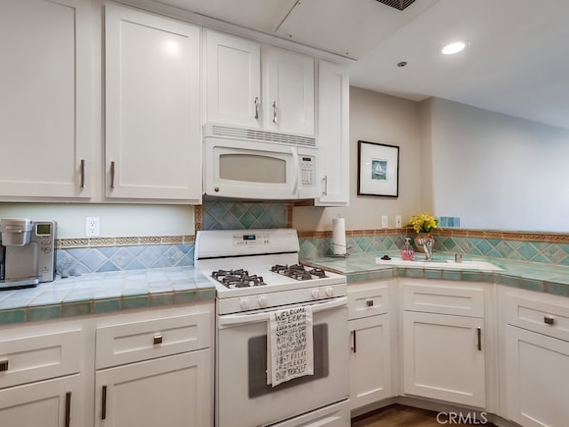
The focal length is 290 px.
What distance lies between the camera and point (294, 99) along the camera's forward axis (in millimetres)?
1945

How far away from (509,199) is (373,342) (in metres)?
2.71

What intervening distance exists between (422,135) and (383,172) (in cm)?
62

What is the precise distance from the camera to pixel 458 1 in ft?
5.23

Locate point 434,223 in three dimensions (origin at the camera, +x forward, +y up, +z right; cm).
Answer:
(260, -9, 132)

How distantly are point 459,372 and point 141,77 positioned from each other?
2.51m

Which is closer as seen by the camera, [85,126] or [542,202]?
[85,126]

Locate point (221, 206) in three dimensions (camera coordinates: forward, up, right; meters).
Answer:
(2.01, 0.05, -0.44)

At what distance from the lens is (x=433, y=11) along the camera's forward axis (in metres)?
1.67

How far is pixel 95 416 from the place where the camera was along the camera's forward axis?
1.17m

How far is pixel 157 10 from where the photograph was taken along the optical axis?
5.10 ft

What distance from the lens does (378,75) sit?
2425mm

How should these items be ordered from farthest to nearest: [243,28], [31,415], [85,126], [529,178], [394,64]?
[529,178] > [394,64] > [243,28] > [85,126] > [31,415]

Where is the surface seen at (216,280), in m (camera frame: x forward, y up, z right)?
(1.58, -0.37, -0.37)

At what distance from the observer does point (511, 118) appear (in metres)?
3.44

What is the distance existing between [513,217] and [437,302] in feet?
7.76

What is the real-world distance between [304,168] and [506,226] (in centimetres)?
282

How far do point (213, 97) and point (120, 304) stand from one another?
1.20 metres

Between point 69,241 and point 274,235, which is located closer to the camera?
point 69,241

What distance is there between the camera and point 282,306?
1.48 meters

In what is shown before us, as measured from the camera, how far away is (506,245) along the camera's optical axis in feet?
7.33

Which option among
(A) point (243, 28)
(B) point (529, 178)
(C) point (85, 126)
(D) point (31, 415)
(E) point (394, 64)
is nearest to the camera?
(D) point (31, 415)

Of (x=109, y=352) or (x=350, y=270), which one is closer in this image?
(x=109, y=352)
